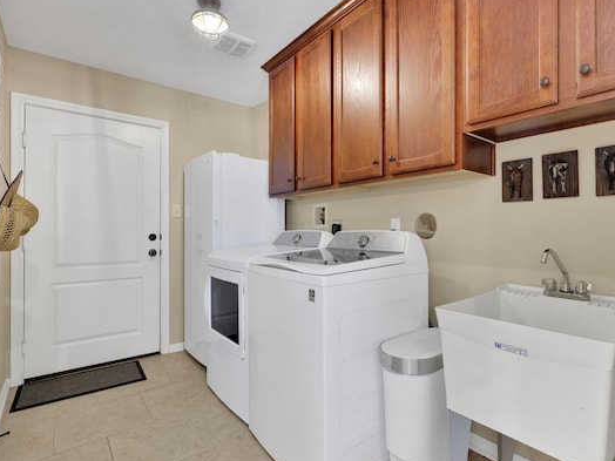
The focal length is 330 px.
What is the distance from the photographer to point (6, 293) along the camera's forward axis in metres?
2.58

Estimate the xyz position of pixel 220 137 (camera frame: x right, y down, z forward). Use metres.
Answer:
(-0.87, -0.94, 3.50)

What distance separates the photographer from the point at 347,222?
8.03ft

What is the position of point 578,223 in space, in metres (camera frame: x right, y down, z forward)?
(1.13, -0.03, 1.30)

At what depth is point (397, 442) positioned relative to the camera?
52.5 inches

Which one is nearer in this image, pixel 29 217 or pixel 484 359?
pixel 484 359

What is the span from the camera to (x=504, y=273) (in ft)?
5.04

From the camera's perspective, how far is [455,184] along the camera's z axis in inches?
68.8

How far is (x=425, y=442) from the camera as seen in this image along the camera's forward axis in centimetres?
128

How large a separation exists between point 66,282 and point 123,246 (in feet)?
1.57

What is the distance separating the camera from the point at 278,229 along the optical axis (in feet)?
9.59

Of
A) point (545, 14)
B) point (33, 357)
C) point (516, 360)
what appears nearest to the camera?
point (516, 360)

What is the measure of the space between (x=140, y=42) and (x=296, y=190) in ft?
5.07

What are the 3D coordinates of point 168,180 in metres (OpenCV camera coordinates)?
(-1.27, -0.46, 3.21)

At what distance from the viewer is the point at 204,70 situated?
9.60ft

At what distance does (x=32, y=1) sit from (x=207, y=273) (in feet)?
6.30

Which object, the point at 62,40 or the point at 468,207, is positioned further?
the point at 62,40

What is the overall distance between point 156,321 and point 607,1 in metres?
3.55

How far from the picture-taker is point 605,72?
3.34 ft

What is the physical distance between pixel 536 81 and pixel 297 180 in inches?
61.4

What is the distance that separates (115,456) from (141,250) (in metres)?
1.74

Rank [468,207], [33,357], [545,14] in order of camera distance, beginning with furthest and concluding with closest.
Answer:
[33,357] → [468,207] → [545,14]

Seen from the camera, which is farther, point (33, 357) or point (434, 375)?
point (33, 357)
